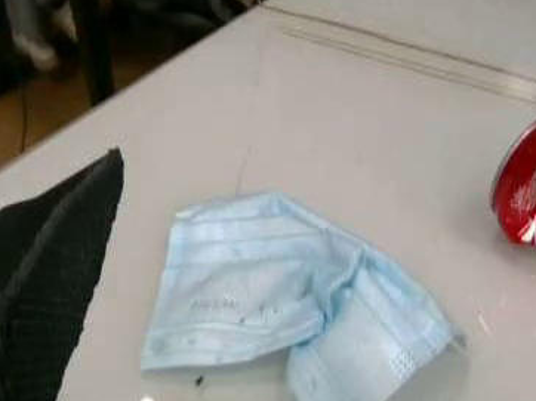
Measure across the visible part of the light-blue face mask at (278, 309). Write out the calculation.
Actual size ≈ 13.5 cm
Opposite edges: (166, 263), (419, 367)
Size in pixels = √((419 − 166)² + (367 − 263)²) = 274 px
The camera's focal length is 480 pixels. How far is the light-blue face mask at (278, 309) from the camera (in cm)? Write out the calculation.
Depth = focal length × actual size ÷ size in pixels = 480 × 13.5 ÷ 274 = 23.6 cm
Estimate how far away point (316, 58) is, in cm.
41.1
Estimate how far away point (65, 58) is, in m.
2.014
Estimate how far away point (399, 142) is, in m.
0.330
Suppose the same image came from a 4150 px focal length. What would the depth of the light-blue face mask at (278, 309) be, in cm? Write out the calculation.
Depth = focal length × actual size ÷ size in pixels = 4150 × 13.5 ÷ 274 = 204.5 cm
